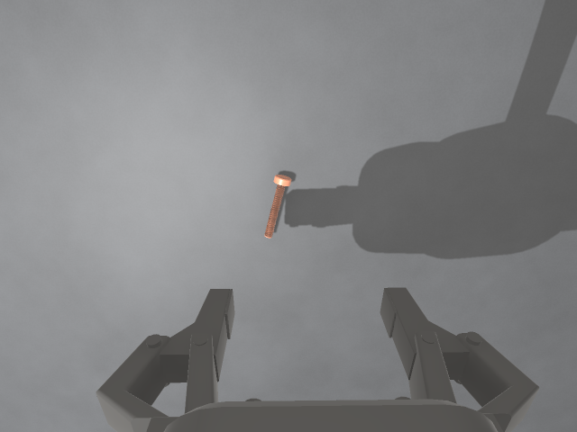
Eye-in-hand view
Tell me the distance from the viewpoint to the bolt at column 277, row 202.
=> Estimated at 18.4 cm.
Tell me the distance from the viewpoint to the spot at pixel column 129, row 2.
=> Estimated at 15.7 cm.
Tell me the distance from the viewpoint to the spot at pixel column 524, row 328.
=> Estimated at 21.9 cm.
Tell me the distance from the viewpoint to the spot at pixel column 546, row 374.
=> Estimated at 23.3 cm.
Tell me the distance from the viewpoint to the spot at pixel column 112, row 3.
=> Estimated at 15.7 cm.
